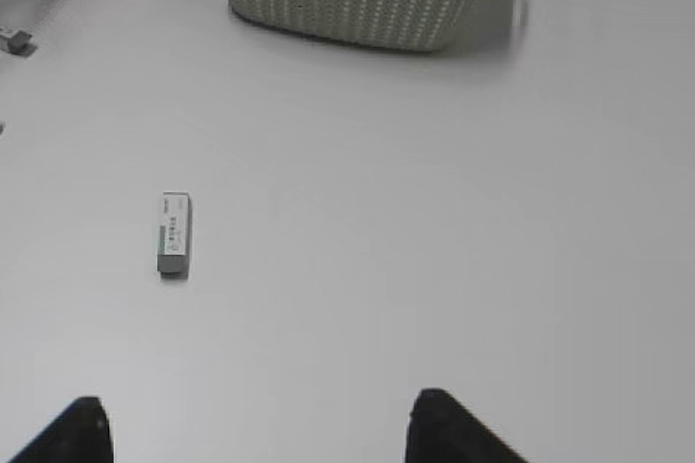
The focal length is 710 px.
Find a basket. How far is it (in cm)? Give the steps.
Position in the image: (399, 15)
Endpoints: (241, 15), (466, 15)
Apparent size = 466 - 241 = 225 px
Physical size ~ 15.7 cm
Distance = focal length * physical size / apparent size = 710 * 15.7 / 225 = 49.5 cm
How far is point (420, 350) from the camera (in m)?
0.380
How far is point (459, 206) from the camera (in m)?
0.438
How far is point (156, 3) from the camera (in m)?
0.530
